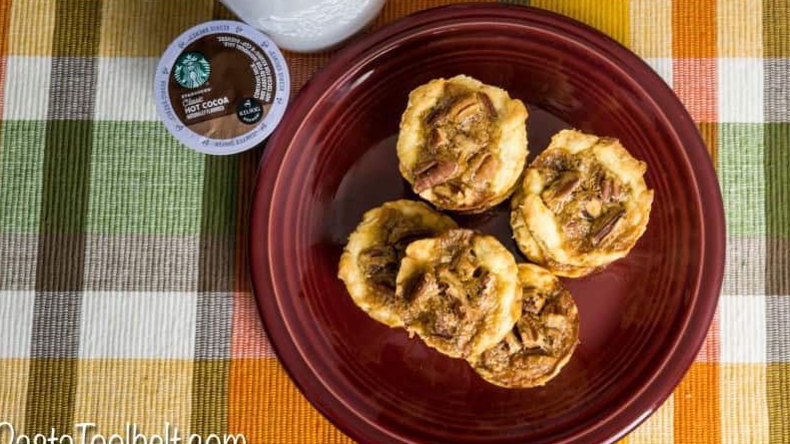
Does the mini pecan pie seen at x=580, y=204 measure wider than 10 cm across?
A) Yes
B) No
B)
Measure how far the k-cup foil lid seen at x=222, y=88 and the mini pecan pie seen at x=580, y=204 are from each other.
A) 46.3 cm
B) 13.8 cm
C) 25.3 cm
D) 84.7 cm
B)
Jaw opening for the k-cup foil lid seen at x=222, y=88?
A) 5.0 cm
B) 7.1 cm
A)
What's the depth to the k-cup foil lid seen at x=222, y=88?
A) 45.5 cm
B) 69.8 cm
A)
